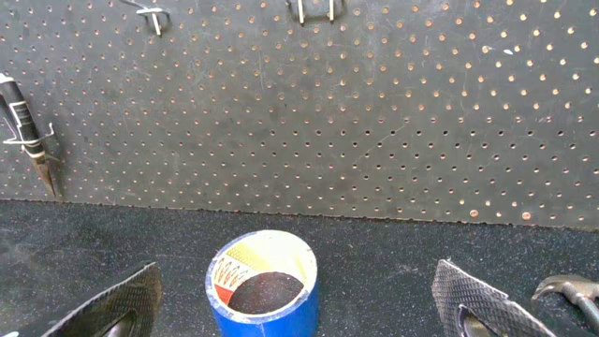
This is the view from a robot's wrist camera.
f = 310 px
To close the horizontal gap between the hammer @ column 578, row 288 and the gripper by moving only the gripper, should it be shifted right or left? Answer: right
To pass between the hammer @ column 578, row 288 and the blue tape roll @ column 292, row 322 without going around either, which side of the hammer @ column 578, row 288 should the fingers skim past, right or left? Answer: left
